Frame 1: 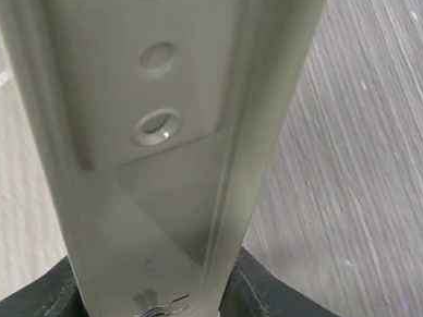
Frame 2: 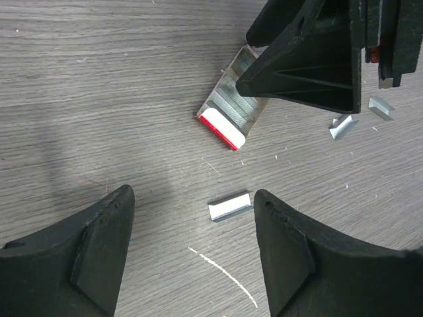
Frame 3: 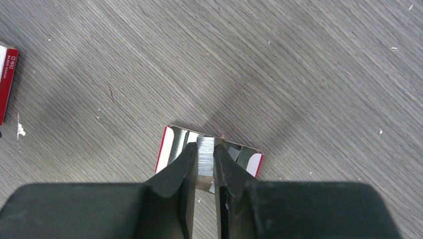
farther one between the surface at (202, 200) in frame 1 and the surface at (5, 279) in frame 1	surface at (5, 279) in frame 1
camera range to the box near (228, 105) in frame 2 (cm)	21.1
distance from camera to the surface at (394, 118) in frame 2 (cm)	33.1
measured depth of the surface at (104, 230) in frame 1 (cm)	8.1
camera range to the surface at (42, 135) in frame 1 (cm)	5.9
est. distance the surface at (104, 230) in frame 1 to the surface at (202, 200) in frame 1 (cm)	1.8
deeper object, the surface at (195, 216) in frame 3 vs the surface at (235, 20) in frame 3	surface at (195, 216) in frame 3
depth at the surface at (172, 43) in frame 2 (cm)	19.3
